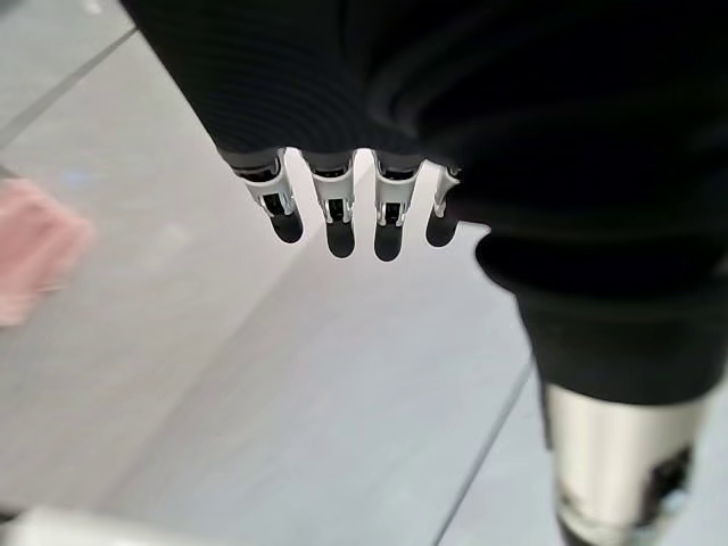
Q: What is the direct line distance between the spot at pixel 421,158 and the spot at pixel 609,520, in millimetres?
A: approximately 107 millimetres
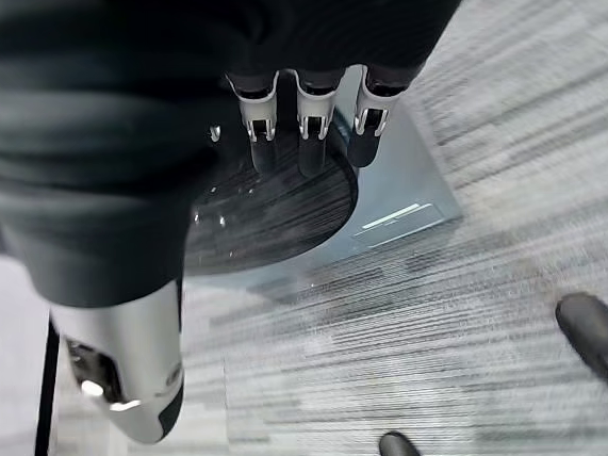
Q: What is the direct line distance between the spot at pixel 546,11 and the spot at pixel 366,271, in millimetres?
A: approximately 567 millimetres
